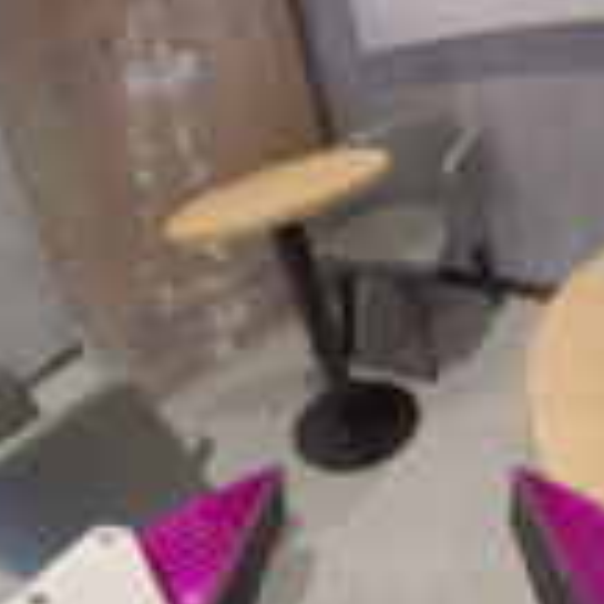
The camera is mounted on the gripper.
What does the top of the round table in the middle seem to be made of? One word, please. Wood
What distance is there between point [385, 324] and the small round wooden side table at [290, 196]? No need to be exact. They're about 4 ft apart.
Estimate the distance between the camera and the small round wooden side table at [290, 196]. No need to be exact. It's roughly 3 ft from the lens.
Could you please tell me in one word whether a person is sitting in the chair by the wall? No
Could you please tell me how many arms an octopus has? An octopus has eight arms.
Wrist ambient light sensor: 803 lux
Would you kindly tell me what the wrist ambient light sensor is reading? 803 lux
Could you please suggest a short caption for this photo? Round table and grey chairs indoors
